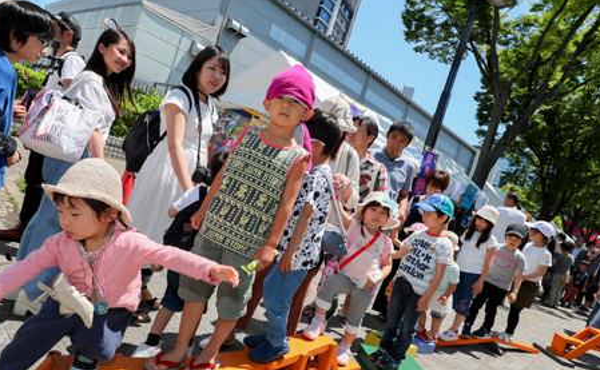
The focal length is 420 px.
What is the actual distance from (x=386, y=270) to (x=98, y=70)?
2.57 meters

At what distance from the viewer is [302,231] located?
7.91 feet

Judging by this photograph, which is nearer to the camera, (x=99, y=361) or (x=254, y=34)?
(x=99, y=361)

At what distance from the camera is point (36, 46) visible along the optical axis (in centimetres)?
230

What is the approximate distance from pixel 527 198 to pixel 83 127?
25.6 m

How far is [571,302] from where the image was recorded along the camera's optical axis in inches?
510

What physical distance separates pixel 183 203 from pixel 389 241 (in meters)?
1.66

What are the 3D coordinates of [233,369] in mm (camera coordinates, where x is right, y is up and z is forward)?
(-368, -1014, 2291)

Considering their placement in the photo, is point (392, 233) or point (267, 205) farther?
point (392, 233)

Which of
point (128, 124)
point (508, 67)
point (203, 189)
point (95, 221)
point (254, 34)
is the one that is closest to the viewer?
point (95, 221)

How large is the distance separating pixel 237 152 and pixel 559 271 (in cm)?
1158

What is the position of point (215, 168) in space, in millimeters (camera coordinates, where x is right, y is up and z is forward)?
(-578, 109, 2868)

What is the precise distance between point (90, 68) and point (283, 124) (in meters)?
1.55

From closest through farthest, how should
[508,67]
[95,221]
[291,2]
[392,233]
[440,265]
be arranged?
[95,221] < [440,265] < [392,233] < [508,67] < [291,2]

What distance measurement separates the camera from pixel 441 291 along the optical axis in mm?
4045

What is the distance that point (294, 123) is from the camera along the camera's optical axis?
2.22 metres

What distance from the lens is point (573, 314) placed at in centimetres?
1150

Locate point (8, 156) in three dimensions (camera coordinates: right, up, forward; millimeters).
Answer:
(-1636, 157, 2330)

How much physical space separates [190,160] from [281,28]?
21.0 m

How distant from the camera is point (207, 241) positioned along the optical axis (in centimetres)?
228

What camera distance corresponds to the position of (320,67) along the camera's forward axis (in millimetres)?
24840

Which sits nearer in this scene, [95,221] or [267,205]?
[95,221]

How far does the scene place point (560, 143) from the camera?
57.6 ft
